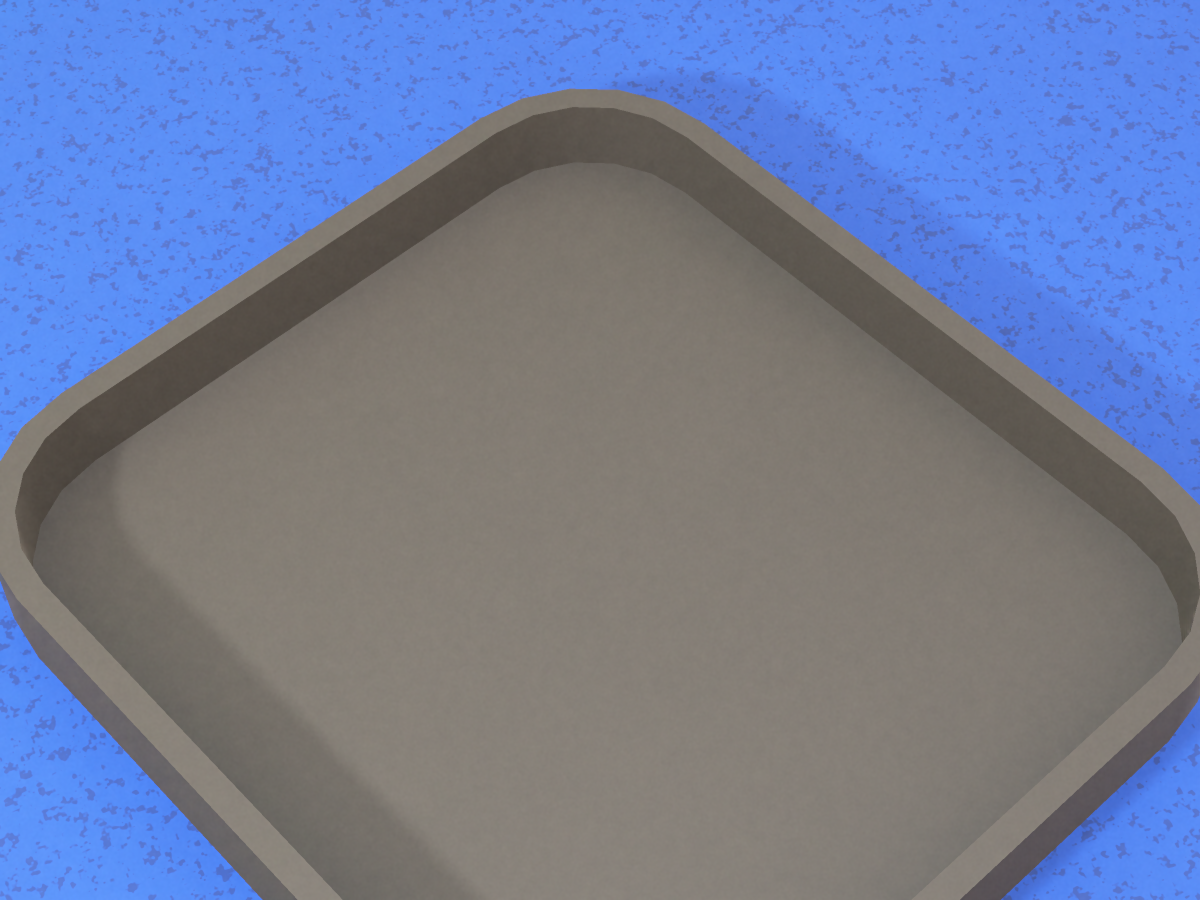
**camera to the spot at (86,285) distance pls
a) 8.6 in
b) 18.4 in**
b

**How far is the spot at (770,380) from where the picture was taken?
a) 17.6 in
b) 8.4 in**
a

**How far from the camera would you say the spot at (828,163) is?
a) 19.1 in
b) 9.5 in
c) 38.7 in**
a

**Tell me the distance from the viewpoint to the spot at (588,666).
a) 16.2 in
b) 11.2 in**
a

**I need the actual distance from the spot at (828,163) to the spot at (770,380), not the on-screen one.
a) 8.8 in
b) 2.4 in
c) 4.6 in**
b

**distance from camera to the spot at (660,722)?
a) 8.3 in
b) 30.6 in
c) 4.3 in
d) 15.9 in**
d

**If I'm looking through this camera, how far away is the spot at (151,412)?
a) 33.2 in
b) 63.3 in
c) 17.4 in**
c

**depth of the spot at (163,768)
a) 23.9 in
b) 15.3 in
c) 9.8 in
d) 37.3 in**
b

